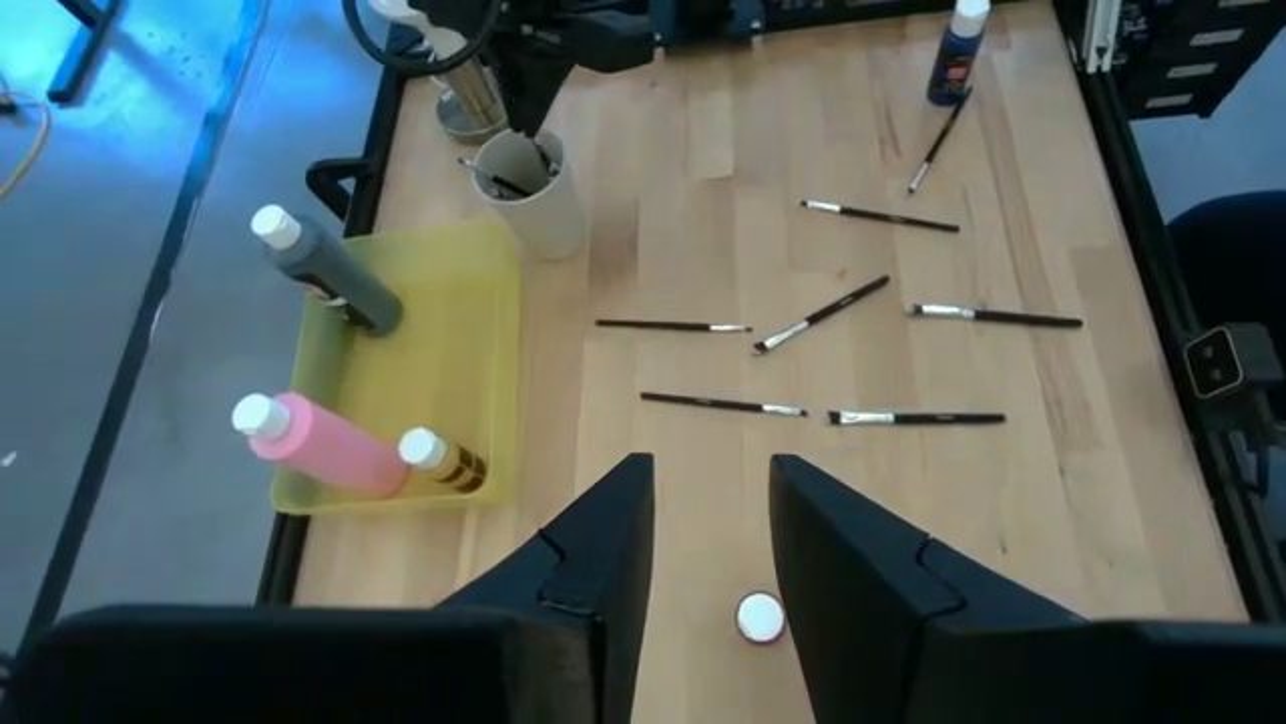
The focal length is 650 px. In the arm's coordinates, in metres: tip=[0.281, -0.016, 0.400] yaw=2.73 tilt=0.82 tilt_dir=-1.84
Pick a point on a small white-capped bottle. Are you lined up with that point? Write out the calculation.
Small white-capped bottle: at (758, 618)
Going straight down, the gripper lands at: (746, 630)
Gap right in the picture ≈ 0.008 m
Gap up in the picture ≈ 0.006 m
Picture right, in the arm's axes = (cos(yaw), sin(yaw)) = (cos(2.73), sin(2.73)) = (-0.916, 0.400)
Picture up, in the arm's axes = (-sin(yaw), cos(yaw)) = (-0.400, -0.916)
Move = gap right · picture right + gap up · picture up = 0.008 · (-0.916, 0.400) + 0.006 · (-0.400, -0.916) = (-0.010, -0.002) m
Goal = tip + move = (0.281, -0.016) + (-0.010, -0.002) = (0.271, -0.018) m
Length of the move = √((-0.010)² + (-0.002)²) = 0.010 m
Lined up (within 0.02 m)? 0.010 < 0.02, so yes
